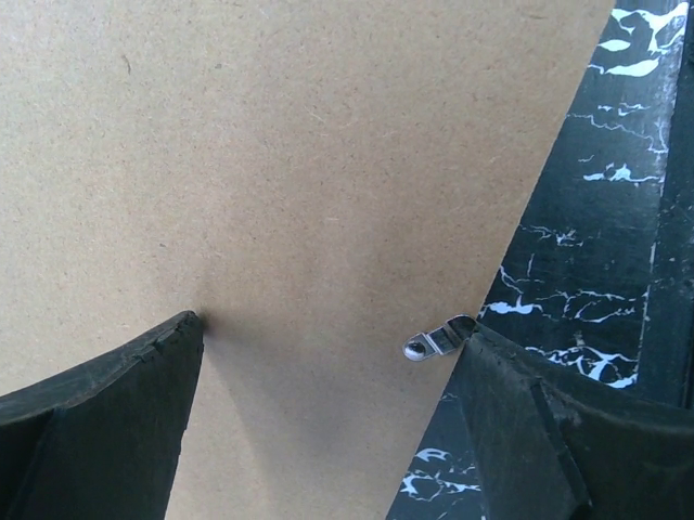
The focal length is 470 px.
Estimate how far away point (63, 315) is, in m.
0.164
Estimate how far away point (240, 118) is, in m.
0.124
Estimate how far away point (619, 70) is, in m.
0.288
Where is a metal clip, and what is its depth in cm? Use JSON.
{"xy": [439, 341], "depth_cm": 13.4}
